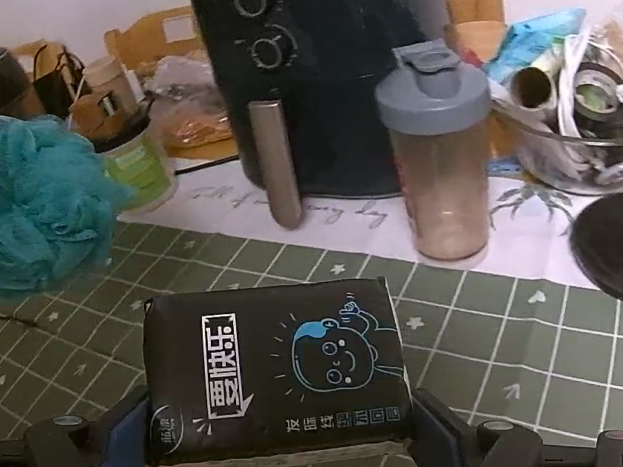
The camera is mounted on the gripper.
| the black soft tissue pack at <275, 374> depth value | 13 cm |
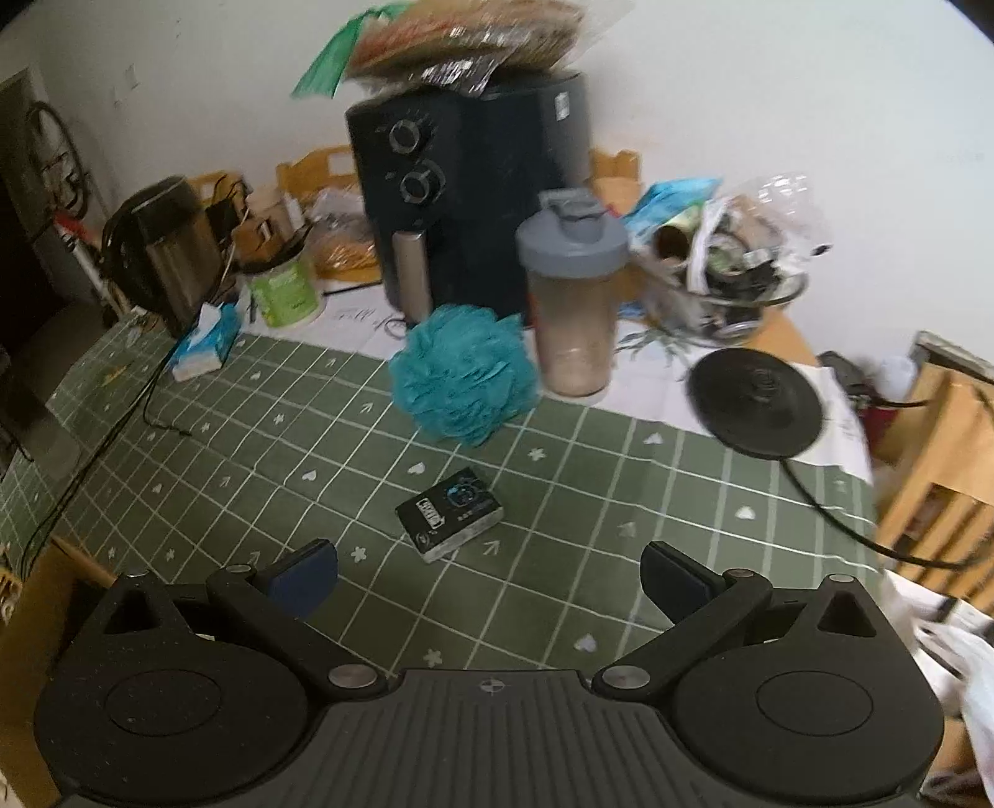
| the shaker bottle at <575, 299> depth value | 35 cm |
